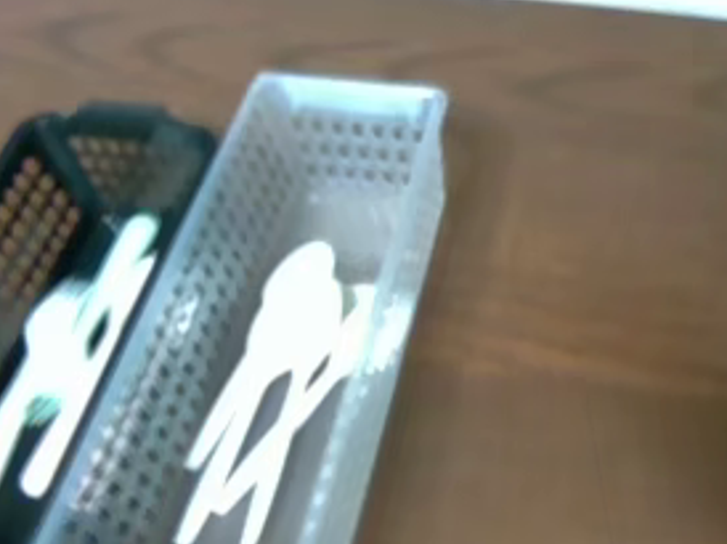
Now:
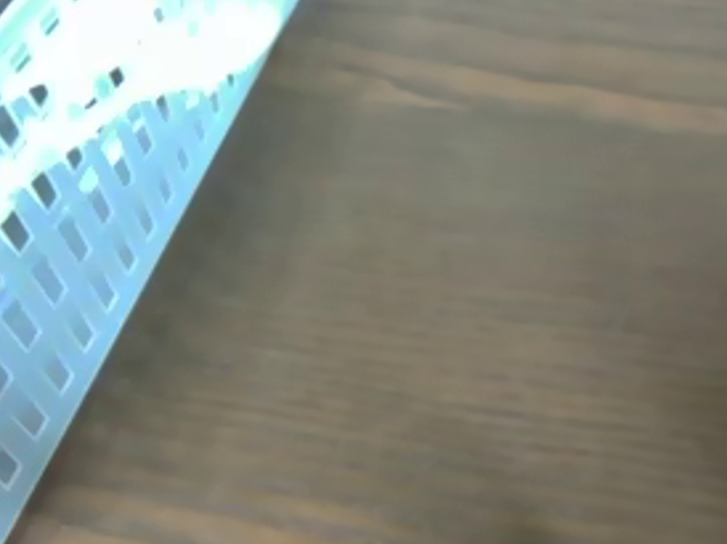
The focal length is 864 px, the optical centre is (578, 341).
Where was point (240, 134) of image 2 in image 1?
[398, 396]
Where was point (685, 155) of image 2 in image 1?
[655, 408]
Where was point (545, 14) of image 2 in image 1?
[572, 296]
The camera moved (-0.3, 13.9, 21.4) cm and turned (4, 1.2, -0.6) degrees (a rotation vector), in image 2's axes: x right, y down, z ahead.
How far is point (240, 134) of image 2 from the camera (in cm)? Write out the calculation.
Same point in image 1: (398, 396)
Lens distortion: small
Corrected for the turn = (398, 396) rotated by (-4, -1.2, 0.6) degrees = (377, 455)
Shift in y = 455 − 134 = 321 px
Pixels from centre = 455 − 341 = 114 px
Depth = (focal length × move down − pixels from centre × move ahead) / shift = (864 × 13.9 − 114 × 21.4) / 321 = (12009.6 − 2439.6) / 321 = 9570 / 321 = 29.8 cm
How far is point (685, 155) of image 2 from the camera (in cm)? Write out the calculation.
Same point in image 1: (655, 408)
Lens distortion: small
Corrected for the turn = (655, 408) rotated by (-4, -1.2, 0.6) degrees = (636, 470)
Shift in y = 470 − 155 = 315 px
Pixels from centre = 470 − 341 = 129 px
Depth = (focal length × move down − pixels from centre × move ahead) / shift = (864 × 13.9 − 129 × 21.4) / 315 = (12009.6 − 2760.6) / 315 = 9249 / 315 = 29.4 cm
